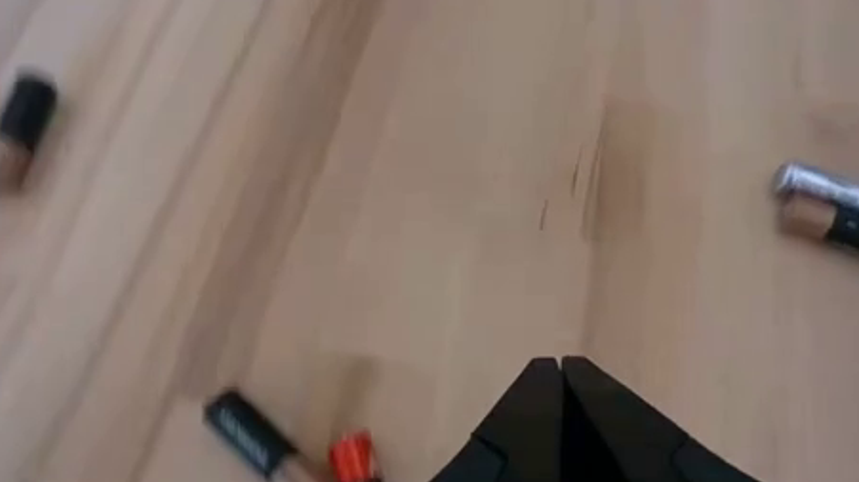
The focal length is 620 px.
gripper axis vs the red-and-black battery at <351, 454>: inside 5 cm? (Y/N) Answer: N
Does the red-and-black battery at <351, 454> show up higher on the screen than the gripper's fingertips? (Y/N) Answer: N
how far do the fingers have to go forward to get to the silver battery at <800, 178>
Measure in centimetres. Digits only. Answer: 15.4
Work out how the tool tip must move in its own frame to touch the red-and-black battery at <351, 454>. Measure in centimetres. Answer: left 5.6 / down 6.2 / forward 6.6
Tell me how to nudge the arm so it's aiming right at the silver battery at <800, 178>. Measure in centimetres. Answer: right 11.3 / up 0.8
